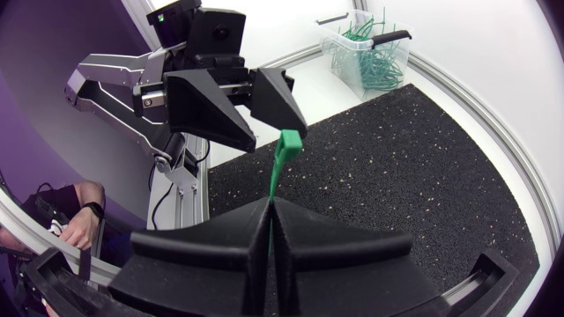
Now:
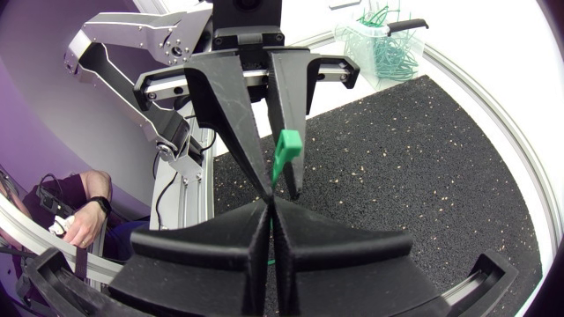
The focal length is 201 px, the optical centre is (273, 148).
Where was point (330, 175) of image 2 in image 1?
[320, 183]
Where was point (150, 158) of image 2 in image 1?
[145, 173]
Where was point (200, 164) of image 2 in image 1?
[195, 175]
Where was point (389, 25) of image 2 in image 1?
[373, 38]
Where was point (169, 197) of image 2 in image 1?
[165, 209]
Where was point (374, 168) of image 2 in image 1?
[361, 174]
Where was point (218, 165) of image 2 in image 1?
[212, 176]
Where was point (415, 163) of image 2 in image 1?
[401, 168]
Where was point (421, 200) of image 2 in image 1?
[408, 202]
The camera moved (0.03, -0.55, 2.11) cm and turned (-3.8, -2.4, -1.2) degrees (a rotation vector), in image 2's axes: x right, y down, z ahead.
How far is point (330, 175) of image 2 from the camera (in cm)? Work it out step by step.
Match in image 1: (320, 183)
Lens distortion: small
With the camera's turn undone = (320, 183) rotated by (3.8, 2.4, 1.2) degrees = (328, 171)
Disparity in y = 171 - 175 = -4 px, too small to triangulate
Depth: about 33.7 cm
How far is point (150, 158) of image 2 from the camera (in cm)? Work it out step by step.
Match in image 1: (145, 173)
Lens distortion: too large to triangulate
Depth: about 153.9 cm
